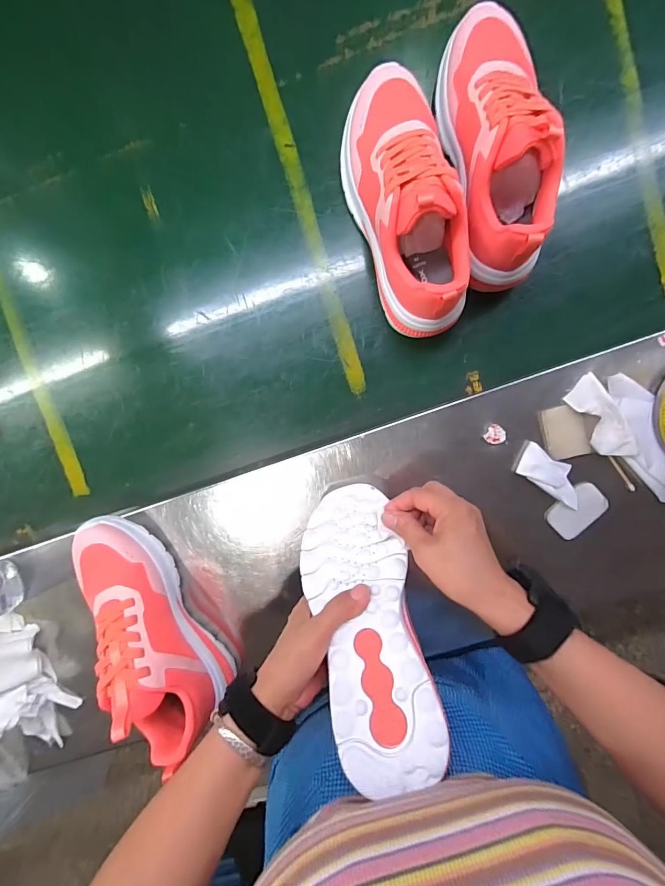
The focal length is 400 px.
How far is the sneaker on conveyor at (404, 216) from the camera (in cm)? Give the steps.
Opposite edges: (364, 80), (449, 329)
Real size ≈ 24.5 cm
Size in pixels = sqrt((449 - 364)^2 + (329 - 80)^2) = 263 px
Depth = focal length * real size / size in pixels = 400 * 24.5 / 263 = 37.3 cm
